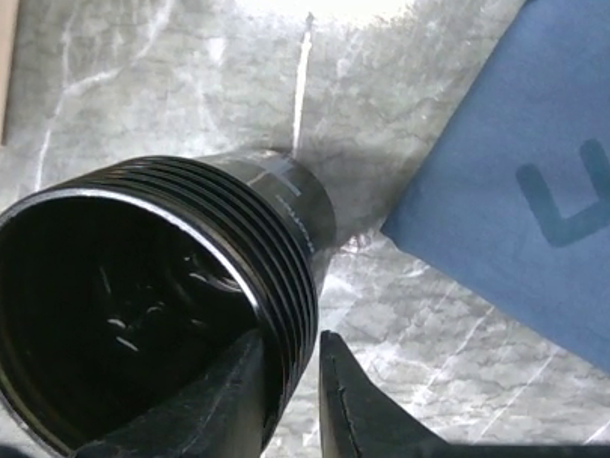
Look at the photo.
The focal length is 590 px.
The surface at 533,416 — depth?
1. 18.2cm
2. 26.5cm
2.
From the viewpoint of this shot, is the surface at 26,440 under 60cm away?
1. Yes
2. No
1.
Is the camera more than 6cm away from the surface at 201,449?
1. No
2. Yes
2.
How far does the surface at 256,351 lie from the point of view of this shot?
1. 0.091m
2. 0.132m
2.
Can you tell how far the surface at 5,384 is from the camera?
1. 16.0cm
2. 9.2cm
1.
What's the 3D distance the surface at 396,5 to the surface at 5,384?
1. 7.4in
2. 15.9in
1.
